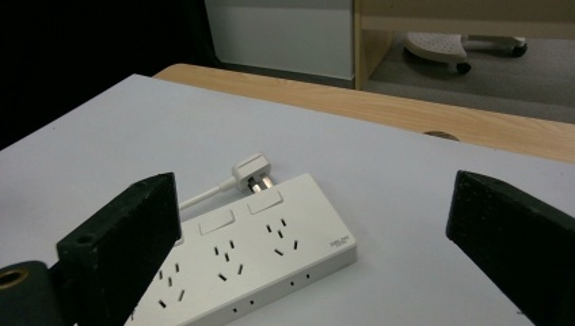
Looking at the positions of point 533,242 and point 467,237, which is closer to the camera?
point 533,242

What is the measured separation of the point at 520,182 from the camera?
0.261 meters

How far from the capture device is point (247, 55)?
170.9 cm

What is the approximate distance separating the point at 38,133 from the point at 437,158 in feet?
1.869

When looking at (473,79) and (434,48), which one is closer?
(473,79)

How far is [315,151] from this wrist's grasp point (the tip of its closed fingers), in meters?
0.222

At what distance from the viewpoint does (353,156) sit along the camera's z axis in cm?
31.7

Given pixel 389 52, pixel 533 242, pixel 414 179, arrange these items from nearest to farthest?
pixel 533 242 → pixel 414 179 → pixel 389 52

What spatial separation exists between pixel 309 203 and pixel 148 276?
181 mm

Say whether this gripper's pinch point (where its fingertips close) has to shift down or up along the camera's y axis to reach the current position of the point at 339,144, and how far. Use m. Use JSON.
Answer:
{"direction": "up", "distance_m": 0.027}

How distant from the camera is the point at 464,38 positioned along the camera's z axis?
1713 millimetres

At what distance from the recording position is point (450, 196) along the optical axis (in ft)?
0.859

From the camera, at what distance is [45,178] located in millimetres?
371

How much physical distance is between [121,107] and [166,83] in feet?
0.285

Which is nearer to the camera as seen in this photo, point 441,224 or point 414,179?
point 441,224

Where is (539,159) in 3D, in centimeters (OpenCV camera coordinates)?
(24.0, -0.3, 27.8)

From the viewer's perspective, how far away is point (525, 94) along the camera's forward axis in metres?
1.338

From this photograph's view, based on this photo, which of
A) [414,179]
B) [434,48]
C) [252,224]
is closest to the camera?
[252,224]

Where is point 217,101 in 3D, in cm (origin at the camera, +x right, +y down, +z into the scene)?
(-10.6, -9.4, 45.1)

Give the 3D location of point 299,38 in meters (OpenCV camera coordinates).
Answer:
(0.062, -0.635, 1.509)

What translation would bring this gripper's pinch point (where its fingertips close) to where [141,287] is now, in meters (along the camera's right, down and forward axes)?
(-0.045, 0.024, -0.040)

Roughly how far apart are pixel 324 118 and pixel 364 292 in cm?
22.2

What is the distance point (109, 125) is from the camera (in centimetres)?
44.8

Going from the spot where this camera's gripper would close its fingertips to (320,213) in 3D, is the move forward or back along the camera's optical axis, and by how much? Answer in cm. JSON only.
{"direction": "forward", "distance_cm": 12.6}

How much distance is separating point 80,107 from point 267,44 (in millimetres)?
1257

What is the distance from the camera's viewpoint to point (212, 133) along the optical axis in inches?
15.27

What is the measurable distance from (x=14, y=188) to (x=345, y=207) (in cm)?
40.6
